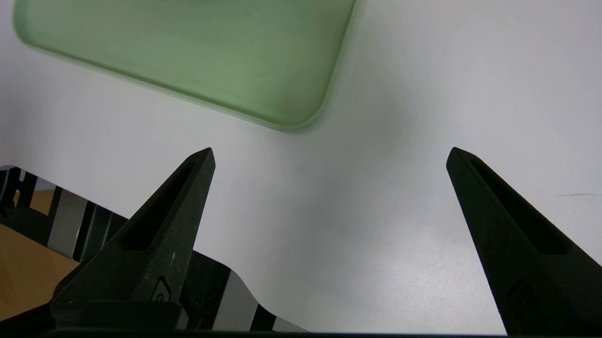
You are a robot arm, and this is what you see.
What is the direct line distance between pixel x=352, y=216 and pixel x=47, y=82 (mm)? -> Around 377 mm.
camera to pixel x=552, y=162 distance pls
(in mm) -> I'd say 225 mm.
I need the actual distance from pixel x=84, y=118 to pixel x=67, y=49, not the on-screen one. (in mm) -> I get 81 mm.
